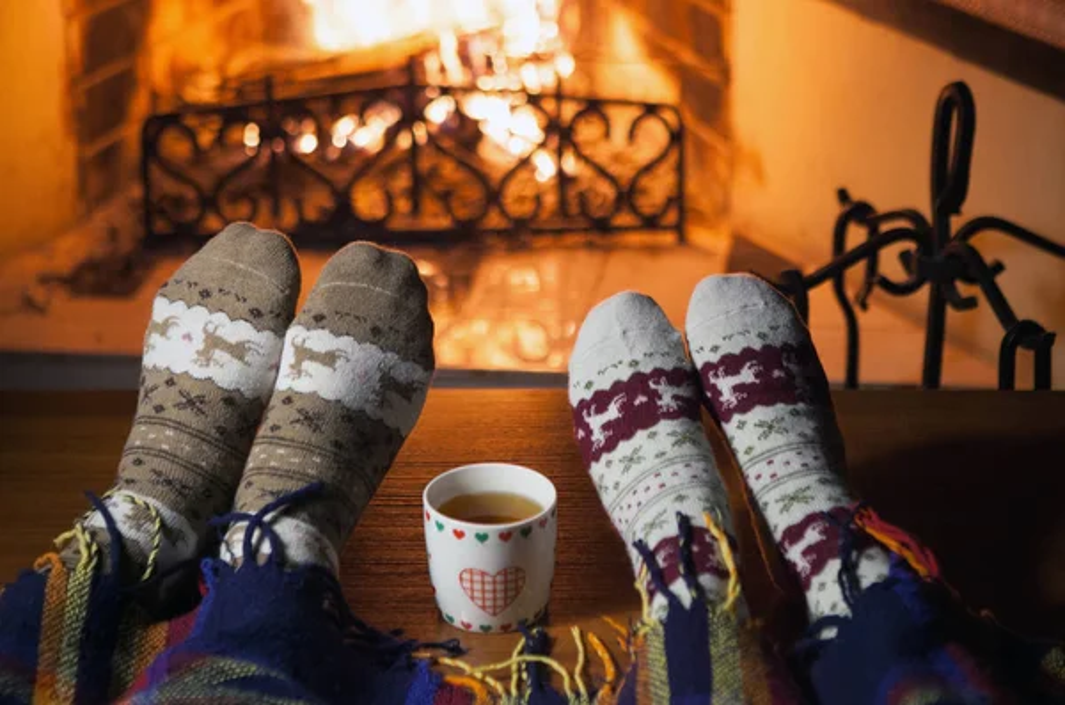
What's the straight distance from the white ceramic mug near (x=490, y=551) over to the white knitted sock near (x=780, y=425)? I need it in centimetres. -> 23.8
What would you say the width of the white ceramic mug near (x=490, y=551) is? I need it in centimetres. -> 7.2
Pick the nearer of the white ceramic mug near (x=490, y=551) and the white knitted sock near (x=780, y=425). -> white ceramic mug
